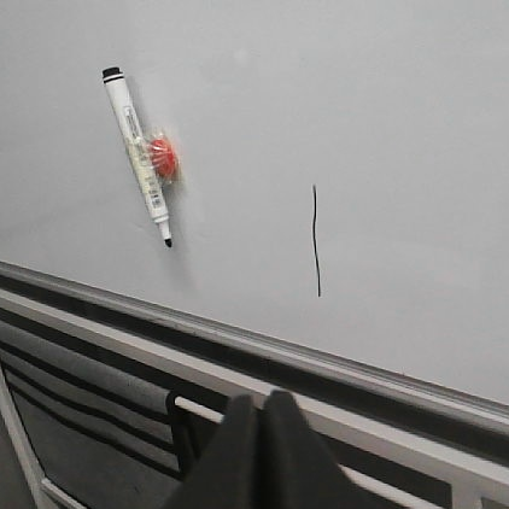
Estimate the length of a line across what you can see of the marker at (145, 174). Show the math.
Actual span ≈ 13.8 cm
Opposite edges: (111, 68), (169, 246)
Apparent span = √((169 − 111)² + (246 − 68)²) = 187 px
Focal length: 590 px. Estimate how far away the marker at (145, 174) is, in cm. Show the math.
Depth = focal length × actual span ÷ apparent span = 590 × 13.8 ÷ 187 = 43.5 cm
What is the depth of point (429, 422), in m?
0.400
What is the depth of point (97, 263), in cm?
58.0
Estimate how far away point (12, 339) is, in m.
0.803
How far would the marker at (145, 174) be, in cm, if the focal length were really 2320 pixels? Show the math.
Depth = focal length × actual span ÷ apparent span = 2320 × 13.8 ÷ 187 = 171.2 cm
